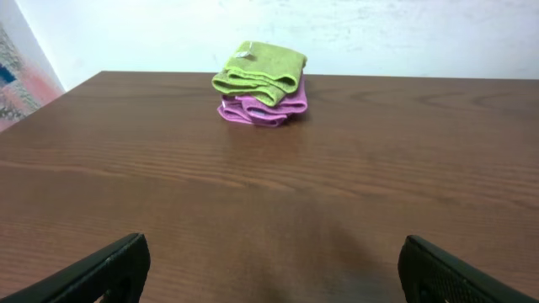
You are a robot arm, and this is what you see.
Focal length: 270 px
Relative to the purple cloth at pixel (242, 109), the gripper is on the right.
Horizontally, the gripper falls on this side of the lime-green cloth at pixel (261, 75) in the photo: right
